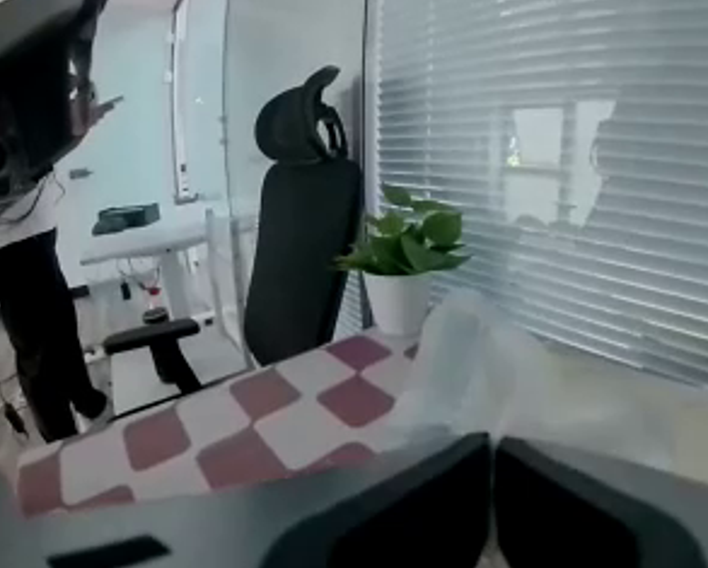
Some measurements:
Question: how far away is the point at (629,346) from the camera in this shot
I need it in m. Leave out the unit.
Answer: 0.392

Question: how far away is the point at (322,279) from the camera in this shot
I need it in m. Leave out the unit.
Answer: 0.642

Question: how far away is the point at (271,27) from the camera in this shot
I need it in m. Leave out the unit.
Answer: 1.080

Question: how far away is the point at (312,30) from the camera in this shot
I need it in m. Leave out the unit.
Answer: 0.873

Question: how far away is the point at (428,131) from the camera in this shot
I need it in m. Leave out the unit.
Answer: 0.629

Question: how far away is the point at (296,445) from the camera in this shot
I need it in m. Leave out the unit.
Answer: 0.366

